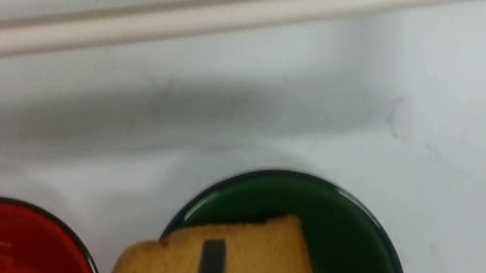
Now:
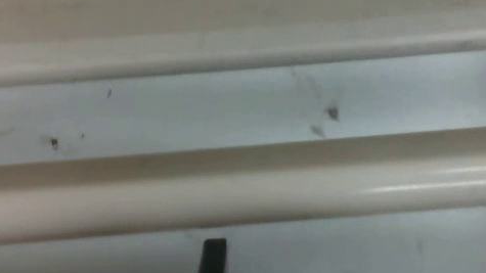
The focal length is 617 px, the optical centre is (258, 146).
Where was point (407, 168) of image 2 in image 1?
[222, 11]
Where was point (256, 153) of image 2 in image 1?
[155, 8]
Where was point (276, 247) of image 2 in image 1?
[196, 89]
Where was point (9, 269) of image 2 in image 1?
[38, 105]
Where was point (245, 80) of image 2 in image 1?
out of view
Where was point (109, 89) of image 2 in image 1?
out of view
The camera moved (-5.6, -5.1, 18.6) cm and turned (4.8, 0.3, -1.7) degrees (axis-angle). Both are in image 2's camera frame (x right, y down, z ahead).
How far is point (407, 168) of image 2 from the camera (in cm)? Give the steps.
Match in image 1: (222, 11)
Lens distortion: small
With the camera's turn undone = (222, 11) rotated by (-4.8, -0.3, 1.7) degrees = (223, 63)
Parallax in x = 223 − 407 = -184 px
Pixels from centre = 223 − 258 = -35 px
Depth = (focal length × move right − pixels from centre × move ahead) / parallax = (617 × (-5.6) − (-35) × 18.6) / (-184) = (-3455.2 − (-651)) / (-184) = -2804.2 / (-184) = 15.2 cm
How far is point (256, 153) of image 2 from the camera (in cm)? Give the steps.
Match in image 1: (155, 8)
Lens distortion: small
With the camera's turn undone = (155, 8) rotated by (-4.8, -0.3, 1.7) degrees = (157, 58)
Parallax in x = 157 − 256 = -99 px
Pixels from centre = 157 − 258 = -101 px
Depth = (focal length × move right − pixels from centre × move ahead) / parallax = (617 × (-5.6) − (-101) × 18.6) / (-99) = (-3455.2 − (-1878.6)) / (-99) = -1576.6 / (-99) = 15.9 cm
